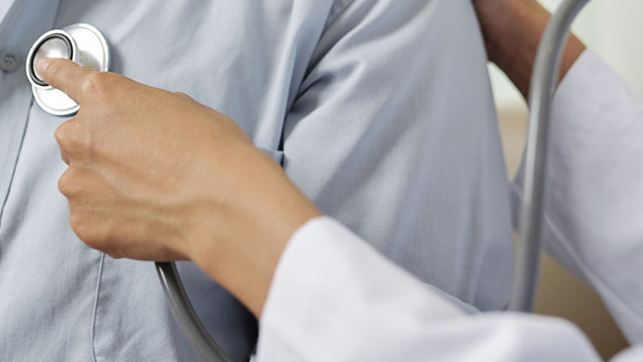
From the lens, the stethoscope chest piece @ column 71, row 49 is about 726 mm away.
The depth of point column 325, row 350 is 540 mm.
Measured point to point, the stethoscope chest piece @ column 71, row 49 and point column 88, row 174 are 96 mm apart.
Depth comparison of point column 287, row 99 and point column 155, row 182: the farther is point column 287, row 99.
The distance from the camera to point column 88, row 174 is 650 mm.
